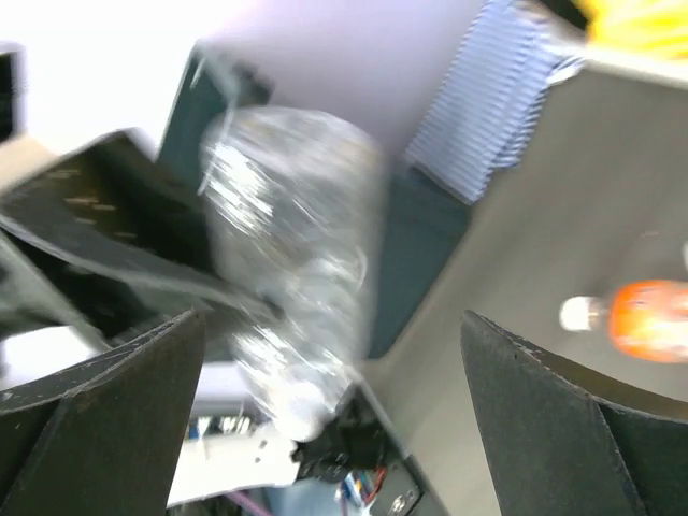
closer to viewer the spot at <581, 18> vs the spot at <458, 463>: spot at <581, 18>
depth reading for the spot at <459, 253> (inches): 21.8
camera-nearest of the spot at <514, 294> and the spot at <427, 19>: spot at <514, 294>
